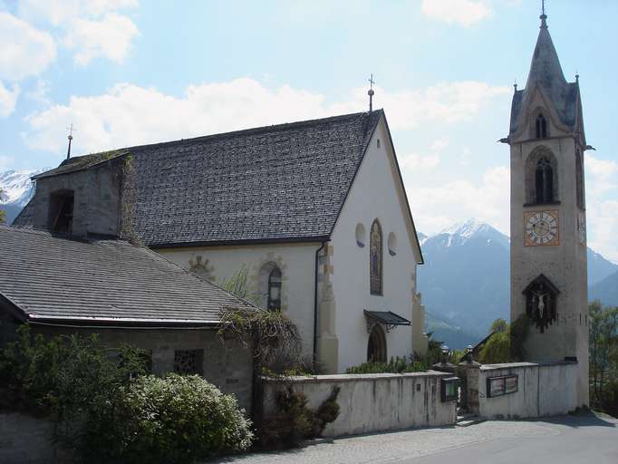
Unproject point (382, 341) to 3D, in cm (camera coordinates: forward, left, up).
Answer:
(2716, -276, -409)

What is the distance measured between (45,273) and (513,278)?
3009 centimetres

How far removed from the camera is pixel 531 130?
1588 inches

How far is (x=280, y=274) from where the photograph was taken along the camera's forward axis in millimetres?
24766

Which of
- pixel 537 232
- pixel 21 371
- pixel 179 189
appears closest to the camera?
pixel 21 371

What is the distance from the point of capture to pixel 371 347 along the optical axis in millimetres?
26812

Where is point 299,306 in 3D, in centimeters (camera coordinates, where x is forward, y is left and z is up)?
(2417, 32, -249)

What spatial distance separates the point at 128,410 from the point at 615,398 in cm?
5081

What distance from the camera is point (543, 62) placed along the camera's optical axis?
42062 mm

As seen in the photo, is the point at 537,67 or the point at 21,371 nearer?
the point at 21,371

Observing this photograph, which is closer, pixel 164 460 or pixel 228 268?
pixel 164 460

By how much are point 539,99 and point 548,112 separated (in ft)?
3.03

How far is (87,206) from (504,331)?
26232 mm

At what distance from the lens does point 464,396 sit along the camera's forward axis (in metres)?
23.0

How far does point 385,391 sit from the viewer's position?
18219mm

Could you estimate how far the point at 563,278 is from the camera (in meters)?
37.7

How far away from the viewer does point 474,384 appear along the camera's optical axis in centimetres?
2275

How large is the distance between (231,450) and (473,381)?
11.5 meters

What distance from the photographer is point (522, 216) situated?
39625 millimetres

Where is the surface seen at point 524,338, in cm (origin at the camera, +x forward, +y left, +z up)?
(3766, -1117, -553)

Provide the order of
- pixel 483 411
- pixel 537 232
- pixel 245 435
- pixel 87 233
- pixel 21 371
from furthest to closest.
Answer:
pixel 537 232 → pixel 483 411 → pixel 87 233 → pixel 245 435 → pixel 21 371

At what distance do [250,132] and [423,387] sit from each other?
14222 millimetres

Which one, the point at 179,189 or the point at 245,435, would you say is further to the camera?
the point at 179,189
